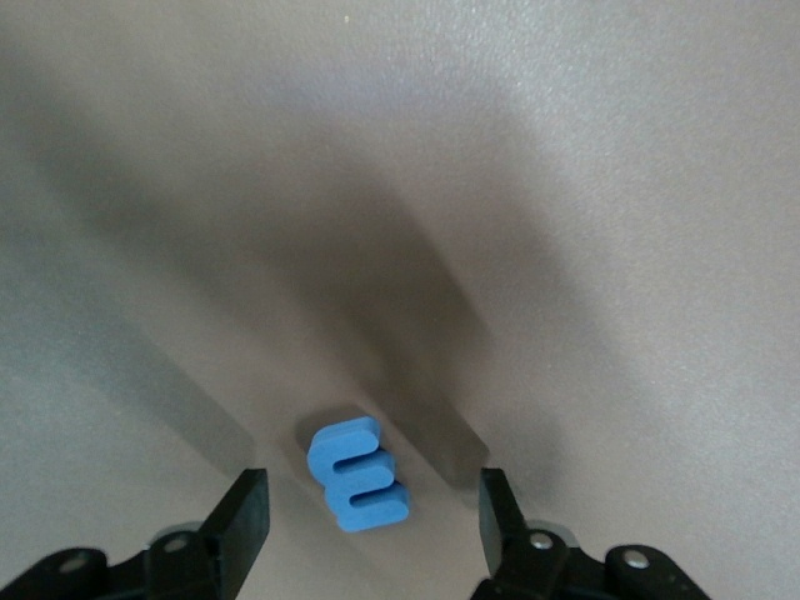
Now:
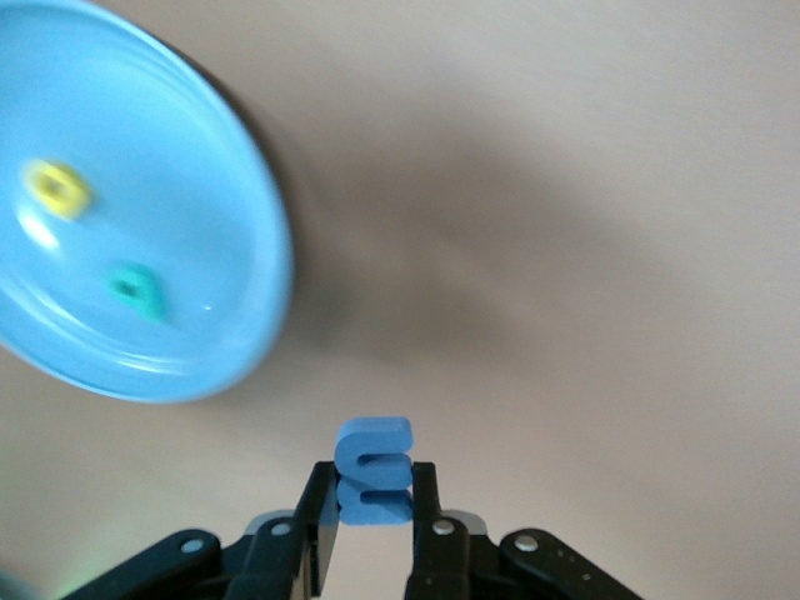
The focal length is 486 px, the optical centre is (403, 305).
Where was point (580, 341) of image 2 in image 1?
[283, 138]
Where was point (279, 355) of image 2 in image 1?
out of view
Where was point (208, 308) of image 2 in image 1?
out of view
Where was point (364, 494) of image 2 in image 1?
moved
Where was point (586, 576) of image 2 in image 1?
on the gripper
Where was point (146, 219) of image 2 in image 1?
out of view
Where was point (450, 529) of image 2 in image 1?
on the gripper
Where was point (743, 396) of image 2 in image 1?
[548, 345]
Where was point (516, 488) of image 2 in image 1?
[131, 437]
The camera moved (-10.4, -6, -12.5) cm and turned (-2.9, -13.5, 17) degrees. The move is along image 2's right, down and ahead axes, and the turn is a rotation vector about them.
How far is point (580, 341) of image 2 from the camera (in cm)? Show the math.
In image 1: (283, 138)
Lens distortion: small
With the camera's turn undone = (283, 138) rotated by (2.9, 13.5, -17) degrees = (352, 143)
Disparity in x = 352 - 580 = -228 px
Pixels from centre = 352 - 403 = -51 px
Depth = (focal length * move right - pixels from centre * move ahead) / disparity = (486 * (-10.4) - (-51) * (-12.5)) / (-228) = (-5054.4 - 637.5) / (-228) = -5691.9 / (-228) = 25.0 cm
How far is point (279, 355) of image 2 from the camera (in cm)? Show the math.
In image 1: out of view, so can't triangulate
Depth by eye: about 27.9 cm
